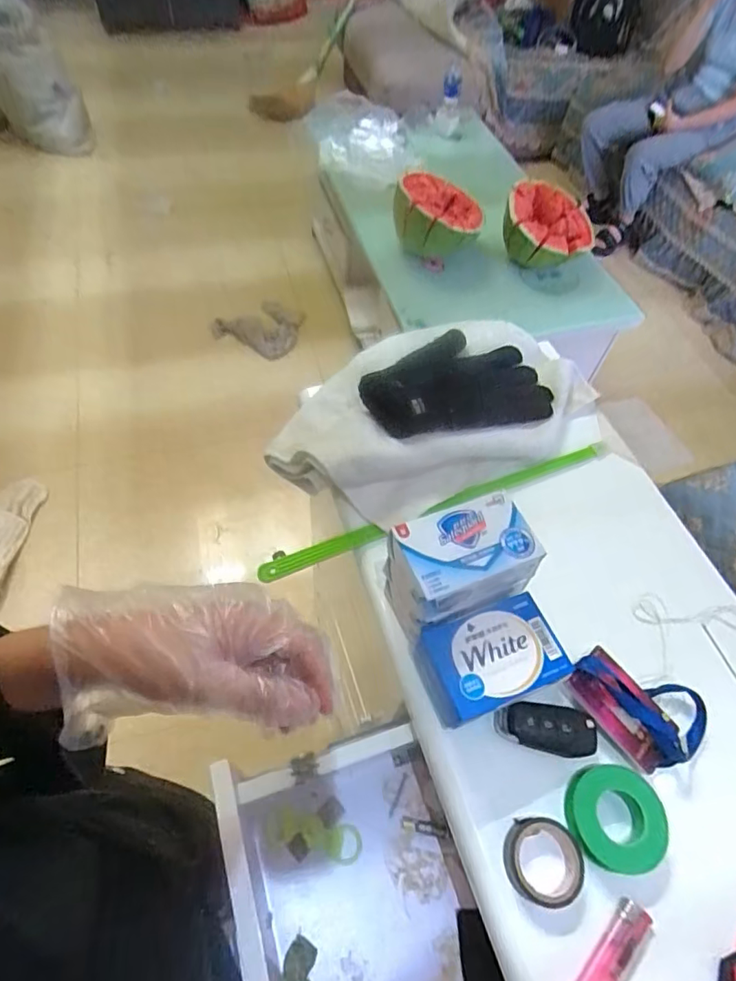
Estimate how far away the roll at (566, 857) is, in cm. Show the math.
Edge pixels: (545, 816), (545, 908)
Actual span ≈ 6.4 cm
Apparent span = 908 - 816 = 92 px
Focal length ≈ 530 px
Distance = focal length · actual span / apparent span = 530 · 6.4 / 92 = 36.9 cm
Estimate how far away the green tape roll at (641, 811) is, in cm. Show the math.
Edge pixels: (617, 764), (618, 874)
Actual span ≈ 7.9 cm
Apparent span = √((618 - 617)² + (874 - 764)²) = 110 px
Distance = focal length · actual span / apparent span = 530 · 7.9 / 110 = 38.1 cm
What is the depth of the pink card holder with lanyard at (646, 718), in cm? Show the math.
Edge pixels: (569, 681), (702, 741)
Actual span ≈ 11.9 cm
Apparent span = √((702 - 569)² + (741 - 681)²) = 146 px
Distance = focal length · actual span / apparent span = 530 · 11.9 / 146 = 43.2 cm
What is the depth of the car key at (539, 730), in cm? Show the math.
Edge pixels: (494, 720), (597, 737)
Actual span ≈ 8.2 cm
Apparent span = √((597 - 494)² + (737 - 720)²) = 104 px
Distance = focal length · actual span / apparent span = 530 · 8.2 / 104 = 41.8 cm
